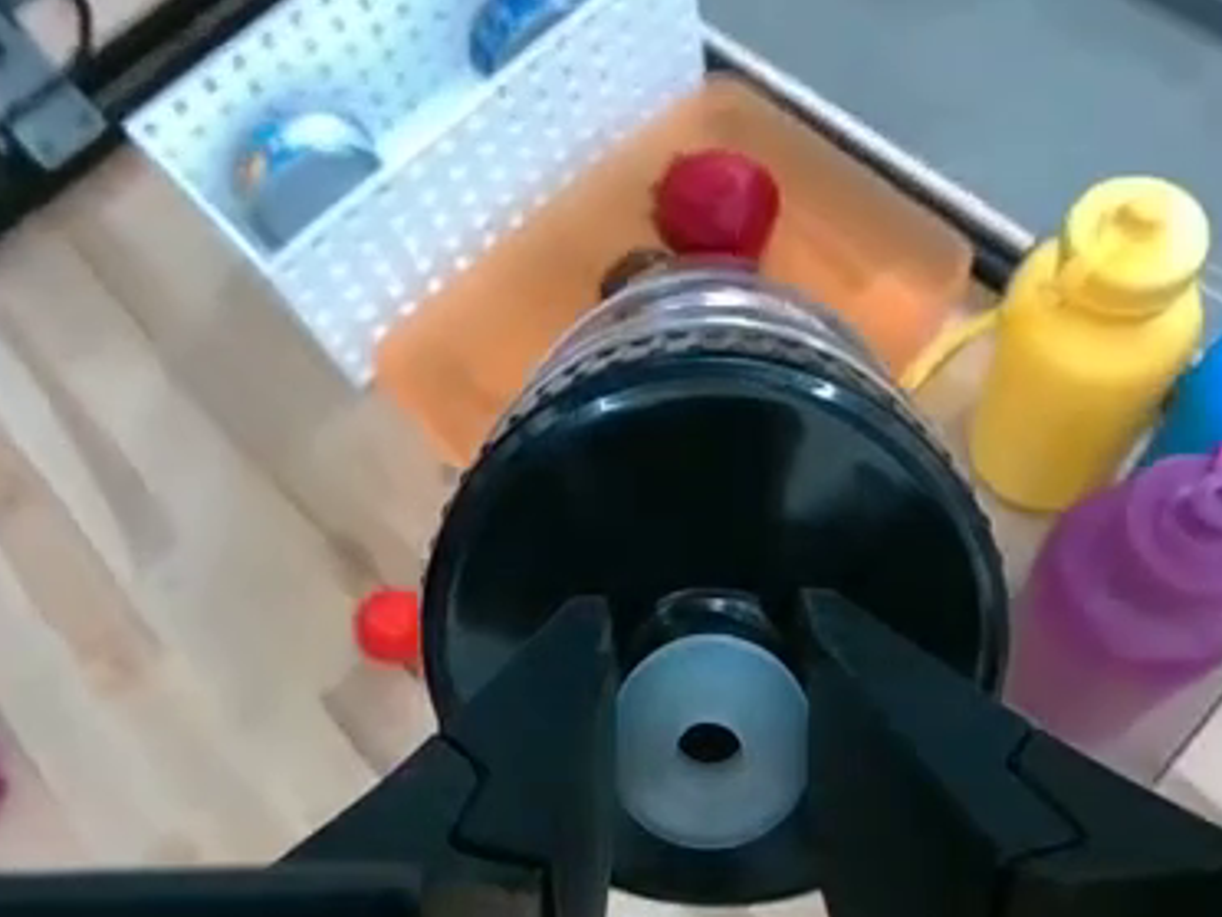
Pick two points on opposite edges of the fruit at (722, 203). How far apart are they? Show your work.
Real span ~ 6.6 cm
Endpoints: (654, 195), (778, 210)
Span in the image = sqrt((778 - 654)**2 + (210 - 195)**2) = 125 px
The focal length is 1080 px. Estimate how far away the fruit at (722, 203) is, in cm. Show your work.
Depth = focal length * real span / span in the image = 1080 * 6.6 / 125 = 57.0 cm
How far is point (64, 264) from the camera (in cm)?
69.4
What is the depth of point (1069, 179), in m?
1.616
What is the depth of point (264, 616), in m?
0.566
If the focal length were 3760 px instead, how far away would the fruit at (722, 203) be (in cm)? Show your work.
Depth = focal length * real span / span in the image = 3760 * 6.6 / 125 = 198.5 cm
